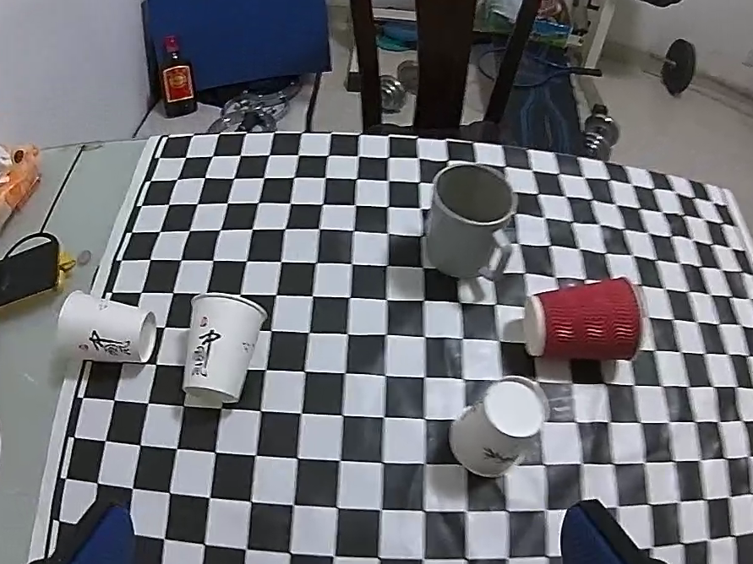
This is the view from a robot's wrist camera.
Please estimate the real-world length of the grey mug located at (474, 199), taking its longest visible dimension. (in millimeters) approximately 121 mm
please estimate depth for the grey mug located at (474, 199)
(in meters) approximately 0.516 m
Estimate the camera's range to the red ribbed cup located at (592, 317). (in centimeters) approximately 45.0 cm
